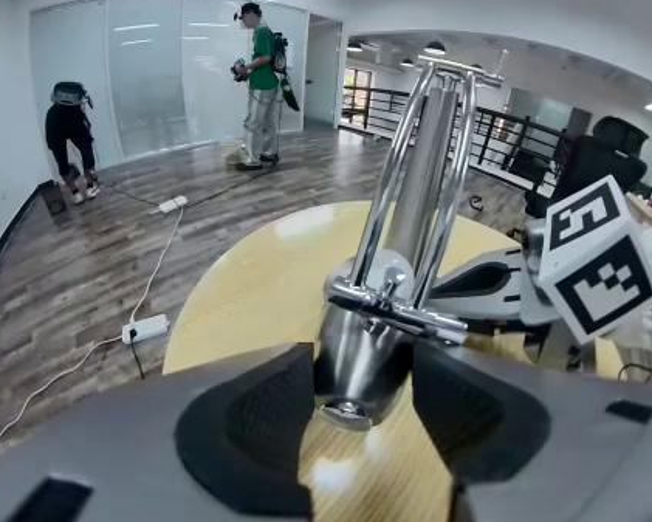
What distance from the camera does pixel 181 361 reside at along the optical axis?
234 millimetres

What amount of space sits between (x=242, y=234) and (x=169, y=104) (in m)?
3.15

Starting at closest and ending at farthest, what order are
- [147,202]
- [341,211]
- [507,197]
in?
[341,211] < [147,202] < [507,197]

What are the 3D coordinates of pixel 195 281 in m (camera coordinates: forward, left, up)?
(1.334, 0.766, -0.131)

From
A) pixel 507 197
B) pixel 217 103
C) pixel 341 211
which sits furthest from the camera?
pixel 217 103

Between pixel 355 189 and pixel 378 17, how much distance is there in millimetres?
4057

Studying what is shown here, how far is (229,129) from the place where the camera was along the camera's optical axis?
3703 mm

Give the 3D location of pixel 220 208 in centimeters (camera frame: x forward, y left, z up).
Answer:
(196.4, 92.9, 43.8)

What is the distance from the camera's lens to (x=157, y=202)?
79.53 inches

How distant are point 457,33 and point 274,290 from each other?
4.76 m

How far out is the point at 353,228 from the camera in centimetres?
44.3

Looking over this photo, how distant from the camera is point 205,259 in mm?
1473

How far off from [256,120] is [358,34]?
3.62 m

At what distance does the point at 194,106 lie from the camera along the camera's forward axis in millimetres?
3146

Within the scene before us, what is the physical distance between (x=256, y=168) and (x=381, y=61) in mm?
4821

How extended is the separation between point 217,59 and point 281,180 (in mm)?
2721

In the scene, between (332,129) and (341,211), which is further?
(332,129)

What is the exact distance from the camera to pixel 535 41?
1585 mm

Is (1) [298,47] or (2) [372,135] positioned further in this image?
(2) [372,135]

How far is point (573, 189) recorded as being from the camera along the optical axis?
0.91 meters

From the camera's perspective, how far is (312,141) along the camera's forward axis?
151.17 inches

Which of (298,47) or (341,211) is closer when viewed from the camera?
(341,211)

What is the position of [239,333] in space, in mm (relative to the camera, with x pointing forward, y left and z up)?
(268, 101, -85)
